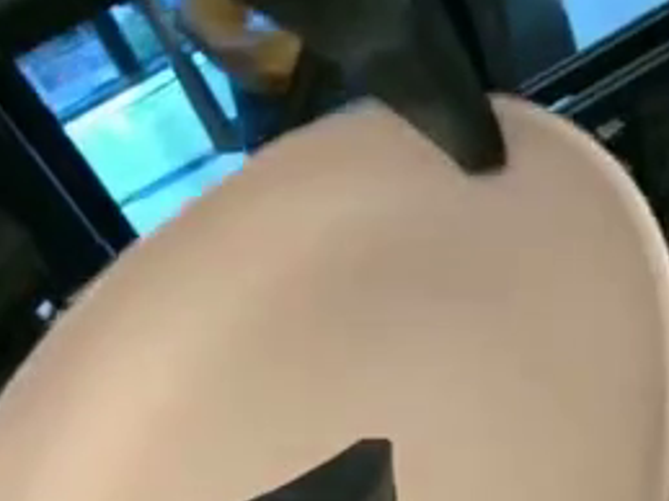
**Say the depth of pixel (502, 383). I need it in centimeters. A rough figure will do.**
Depth: 16 cm.

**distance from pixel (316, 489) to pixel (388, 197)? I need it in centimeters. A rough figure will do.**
Around 13 cm, point to point.

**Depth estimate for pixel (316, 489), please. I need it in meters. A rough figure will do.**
About 0.09 m.

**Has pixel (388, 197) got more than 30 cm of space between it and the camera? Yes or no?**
No.

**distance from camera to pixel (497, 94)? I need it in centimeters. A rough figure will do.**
Pixel (497, 94) sits about 18 cm away.

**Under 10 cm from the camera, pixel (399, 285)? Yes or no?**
No.

